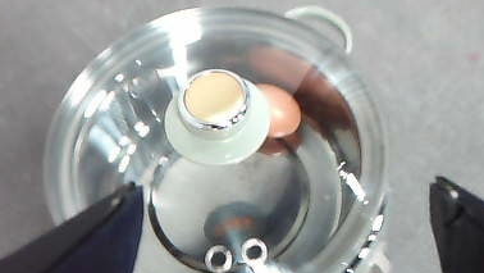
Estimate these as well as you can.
Question: Please say if the lid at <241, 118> is on the left or right of the tool.
Answer: left

Question: Estimate the distance from the fingertips to the egg at <286, 115>. (in meters) Digits only.
Answer: 0.364

